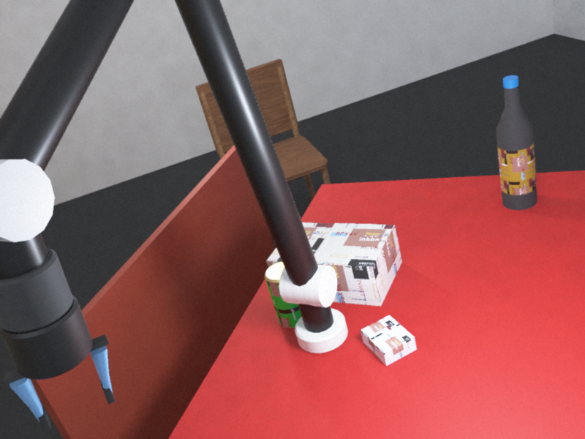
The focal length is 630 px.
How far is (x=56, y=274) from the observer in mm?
611

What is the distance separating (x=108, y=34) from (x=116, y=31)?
21mm

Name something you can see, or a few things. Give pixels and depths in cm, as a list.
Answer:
- bottle (515, 151): 135.2 cm
- box (388, 339): 111.4 cm

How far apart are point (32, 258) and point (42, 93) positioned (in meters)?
0.16

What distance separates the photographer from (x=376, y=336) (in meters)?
1.13

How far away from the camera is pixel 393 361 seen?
110.5 centimetres

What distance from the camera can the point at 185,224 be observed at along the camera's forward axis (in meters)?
1.53

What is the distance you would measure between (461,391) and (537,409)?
11.7 centimetres

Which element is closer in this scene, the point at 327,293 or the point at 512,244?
the point at 327,293

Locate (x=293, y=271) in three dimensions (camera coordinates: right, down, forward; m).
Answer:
(0.002, 0.090, 1.095)

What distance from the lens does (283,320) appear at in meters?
1.25

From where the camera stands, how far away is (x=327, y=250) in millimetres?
1289

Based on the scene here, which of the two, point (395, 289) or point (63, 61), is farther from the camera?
point (395, 289)

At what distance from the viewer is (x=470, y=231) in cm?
139.7

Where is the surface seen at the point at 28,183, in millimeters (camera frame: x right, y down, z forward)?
(-239, -33, 568)

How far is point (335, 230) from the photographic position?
1.35 metres

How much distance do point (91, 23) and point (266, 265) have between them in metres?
1.33

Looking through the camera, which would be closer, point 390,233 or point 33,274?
point 33,274
